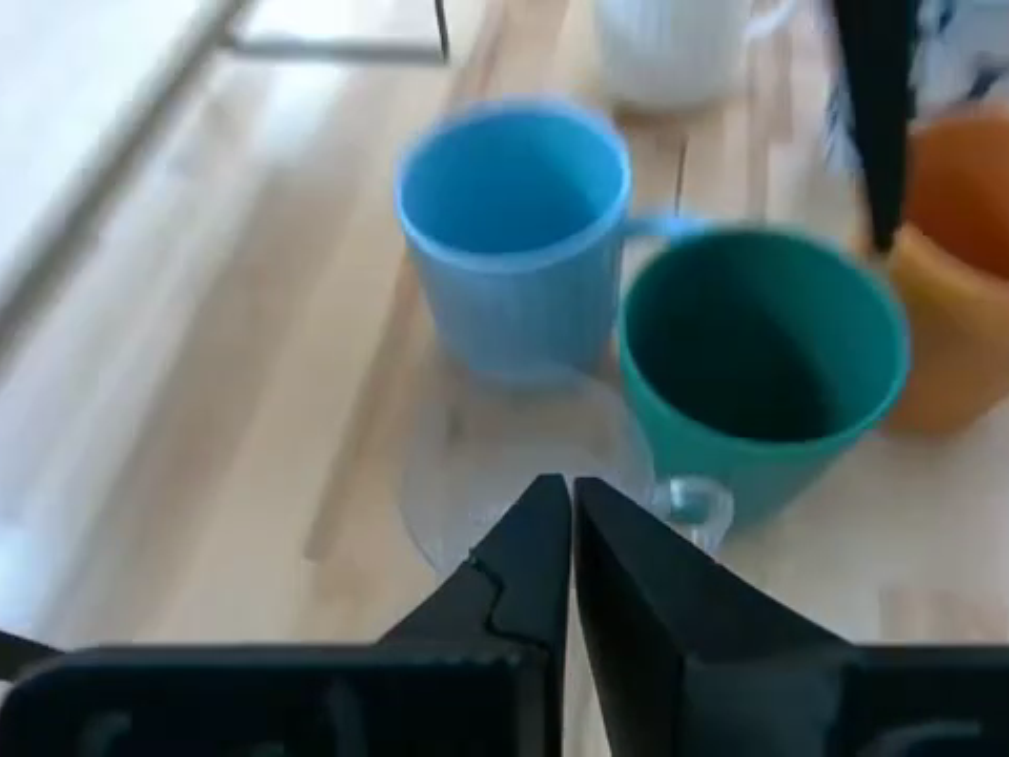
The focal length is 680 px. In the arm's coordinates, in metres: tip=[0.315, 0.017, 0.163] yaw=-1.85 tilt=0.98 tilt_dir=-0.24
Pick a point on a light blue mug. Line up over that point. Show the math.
Light blue mug: pixel (513, 234)
Where the gripper would land: (570, 711)
Error right in the image ≈ -0.016 m
Error up in the image ≈ 0.214 m
Image right, in the arm's axes = (cos(yaw), sin(yaw)) = (cos(-1.85), sin(-1.85)) = (-0.276, -0.961)
Image up, in the arm's axes = (-sin(yaw), cos(yaw)) = (0.961, -0.276)
Move = error right * image right + error up * image up = -0.016 * (-0.276, -0.961) + 0.214 * (0.961, -0.276) = (0.210, -0.044) m
Goal = tip + move = (0.315, 0.017) + (0.210, -0.044) = (0.525, -0.027) m
Length of the move = sqrt(0.210^2 + (-0.044)^2) = 0.215 m
Already lined up (within 0.02 m)? 0.215 >= 0.02, so no
